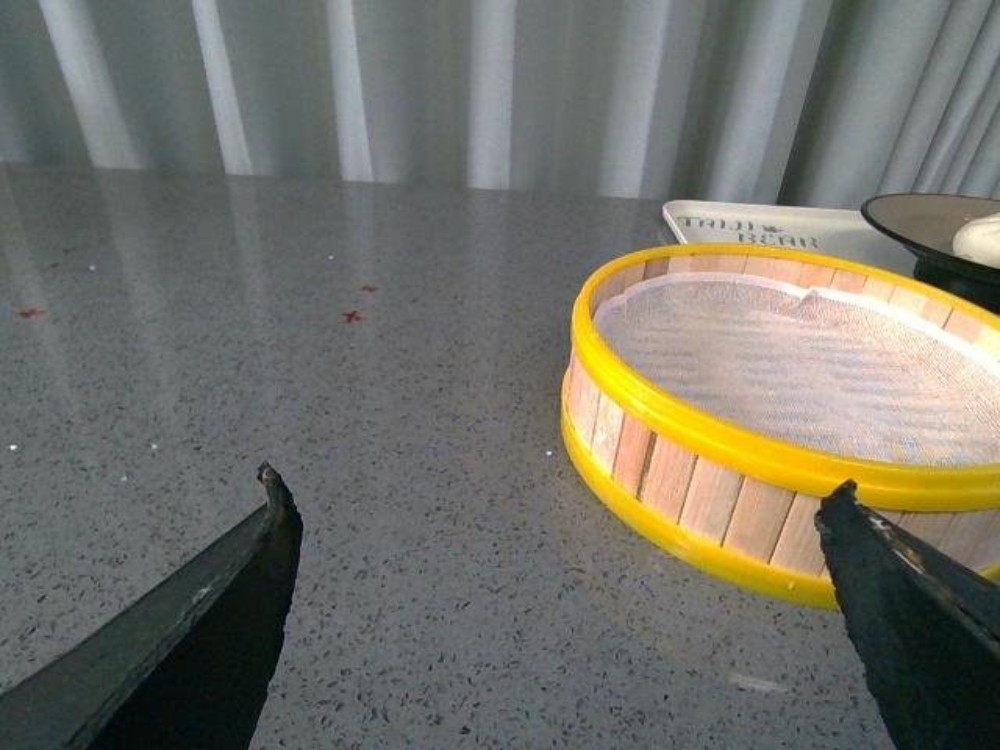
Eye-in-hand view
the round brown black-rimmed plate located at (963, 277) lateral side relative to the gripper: right
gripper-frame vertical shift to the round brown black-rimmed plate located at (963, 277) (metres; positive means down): 0.073
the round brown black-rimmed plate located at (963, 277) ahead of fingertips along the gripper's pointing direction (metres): 0.310
